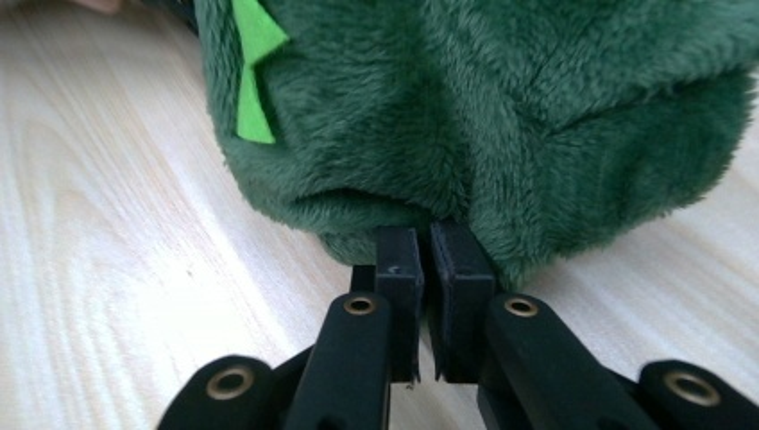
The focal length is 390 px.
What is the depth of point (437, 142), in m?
0.082
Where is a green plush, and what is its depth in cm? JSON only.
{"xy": [536, 120], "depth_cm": 7.3}
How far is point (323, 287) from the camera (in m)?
0.122
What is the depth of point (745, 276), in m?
0.112
